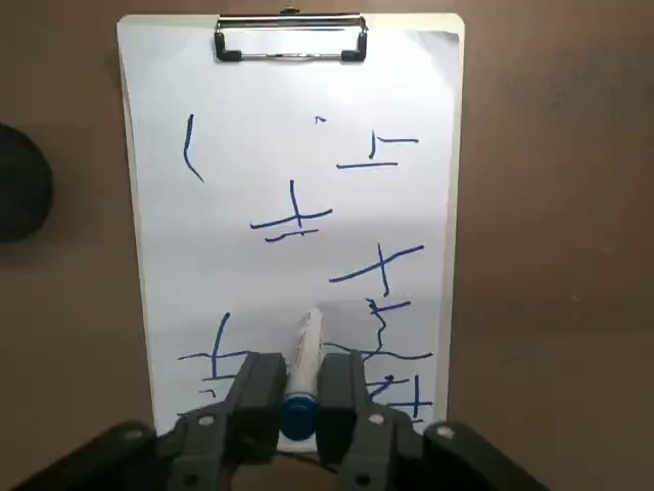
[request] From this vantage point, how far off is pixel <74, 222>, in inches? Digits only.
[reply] 10.8
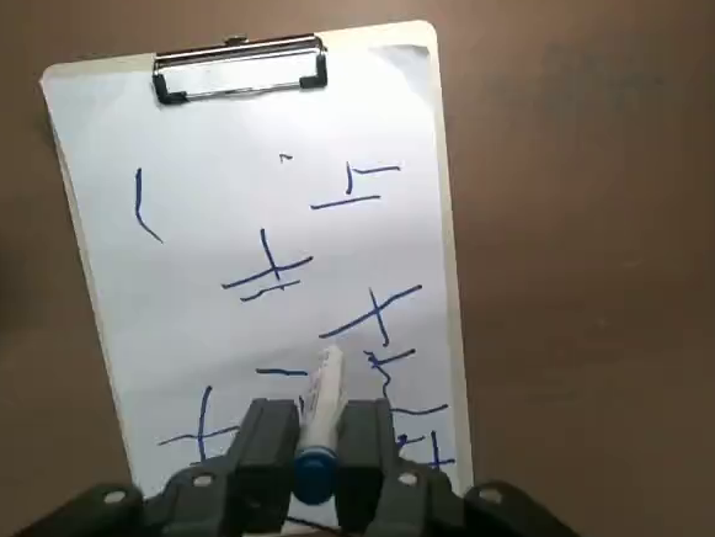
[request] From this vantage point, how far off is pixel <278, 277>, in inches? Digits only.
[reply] 11.3
